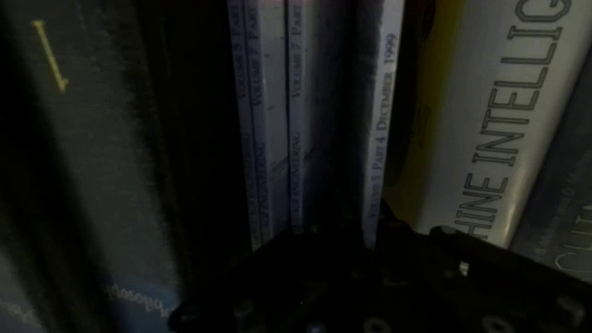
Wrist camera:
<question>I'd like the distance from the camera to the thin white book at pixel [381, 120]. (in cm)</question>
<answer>10.0 cm.</answer>
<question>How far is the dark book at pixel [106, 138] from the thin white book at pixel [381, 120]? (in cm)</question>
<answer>7.8 cm.</answer>
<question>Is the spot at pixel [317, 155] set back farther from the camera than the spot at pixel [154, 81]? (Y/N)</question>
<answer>Y.</answer>
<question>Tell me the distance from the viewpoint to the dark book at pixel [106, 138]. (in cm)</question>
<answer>7.8 cm.</answer>
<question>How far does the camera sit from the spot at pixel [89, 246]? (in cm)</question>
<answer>10.1 cm.</answer>
